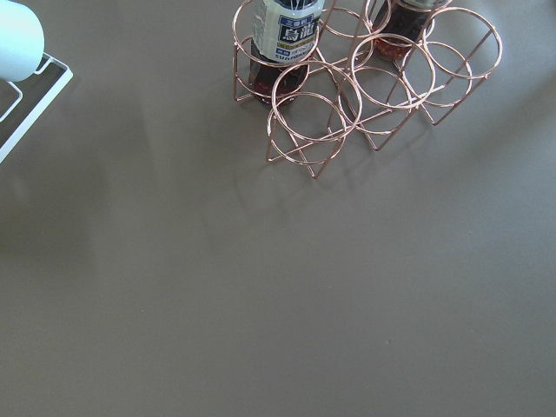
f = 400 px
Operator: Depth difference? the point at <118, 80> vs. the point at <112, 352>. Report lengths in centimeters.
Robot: 8.0
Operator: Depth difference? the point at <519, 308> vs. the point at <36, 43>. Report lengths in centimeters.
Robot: 8.6
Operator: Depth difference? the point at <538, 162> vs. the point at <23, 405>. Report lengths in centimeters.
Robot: 13.2
